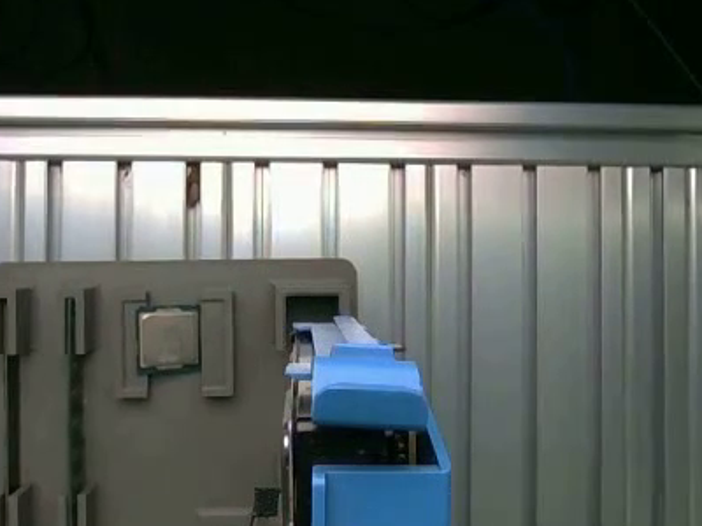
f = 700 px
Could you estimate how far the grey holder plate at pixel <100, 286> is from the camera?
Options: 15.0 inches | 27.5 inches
15.0 inches

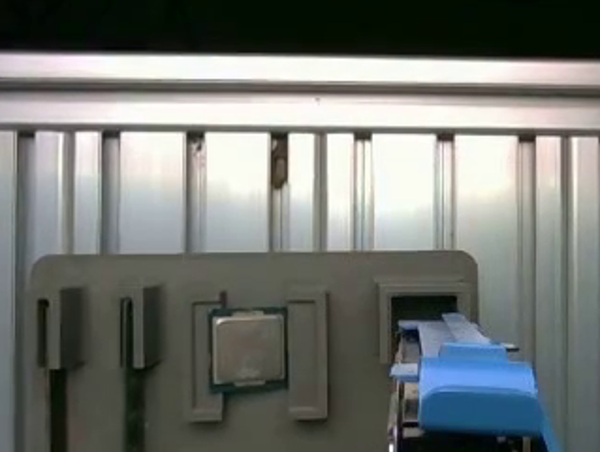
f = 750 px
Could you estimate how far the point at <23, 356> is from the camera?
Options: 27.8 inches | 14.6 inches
14.6 inches

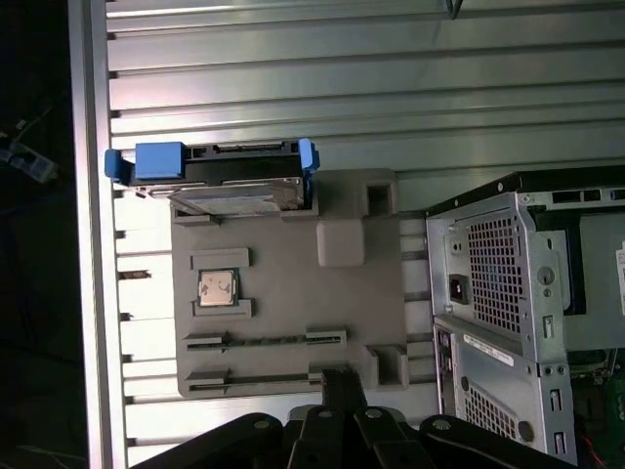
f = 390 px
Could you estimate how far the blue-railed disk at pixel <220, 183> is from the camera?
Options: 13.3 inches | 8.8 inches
8.8 inches

